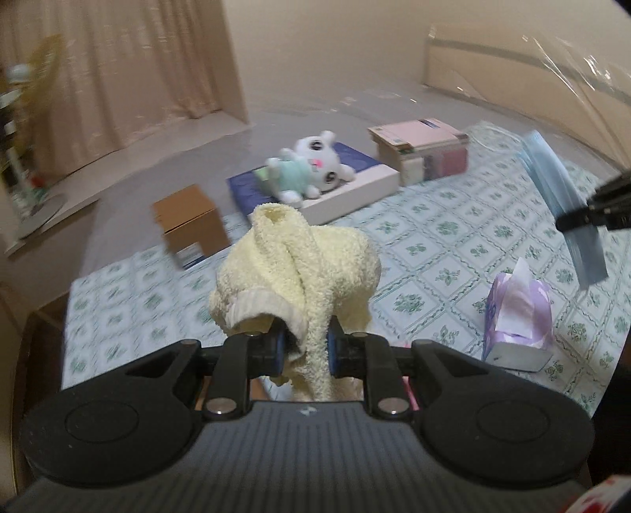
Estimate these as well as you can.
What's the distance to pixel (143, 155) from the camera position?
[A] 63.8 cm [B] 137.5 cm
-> B
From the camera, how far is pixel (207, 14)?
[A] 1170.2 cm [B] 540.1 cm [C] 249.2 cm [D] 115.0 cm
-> D
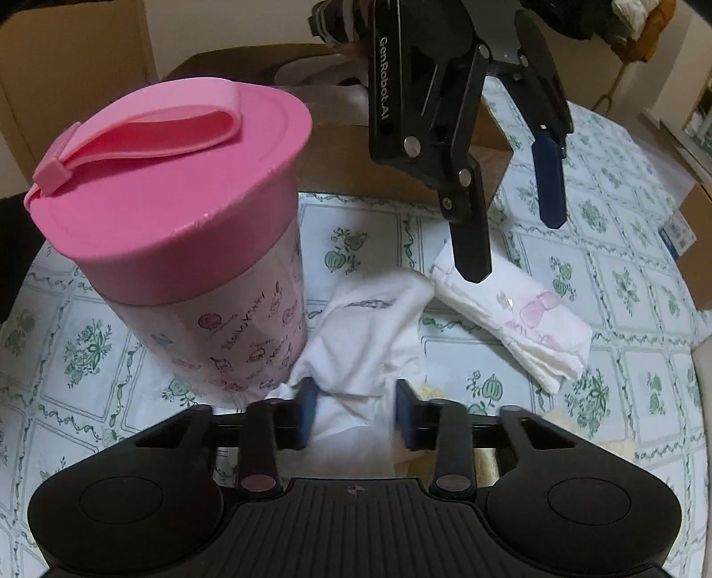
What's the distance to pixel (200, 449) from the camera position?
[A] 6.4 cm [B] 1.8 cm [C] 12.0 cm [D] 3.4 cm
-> A
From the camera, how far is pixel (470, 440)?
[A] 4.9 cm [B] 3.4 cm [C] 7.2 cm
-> C
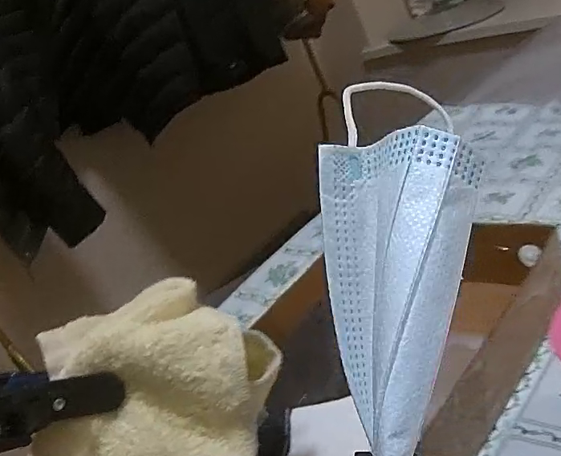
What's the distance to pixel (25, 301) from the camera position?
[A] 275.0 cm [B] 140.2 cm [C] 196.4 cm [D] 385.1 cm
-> B
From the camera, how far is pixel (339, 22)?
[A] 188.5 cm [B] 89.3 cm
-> A
